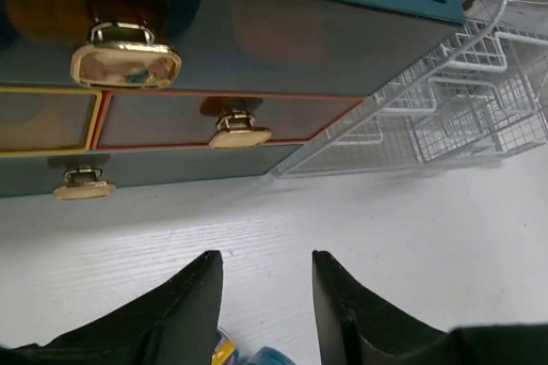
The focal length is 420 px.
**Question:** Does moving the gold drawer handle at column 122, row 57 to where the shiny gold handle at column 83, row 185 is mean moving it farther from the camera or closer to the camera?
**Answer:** Farther

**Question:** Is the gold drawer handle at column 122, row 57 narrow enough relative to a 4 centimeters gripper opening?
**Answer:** Yep

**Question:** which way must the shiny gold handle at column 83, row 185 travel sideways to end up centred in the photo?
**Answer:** Right

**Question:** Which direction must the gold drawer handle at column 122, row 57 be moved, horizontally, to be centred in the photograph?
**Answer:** Right

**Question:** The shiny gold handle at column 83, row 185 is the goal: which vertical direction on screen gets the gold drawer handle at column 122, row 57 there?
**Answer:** Down

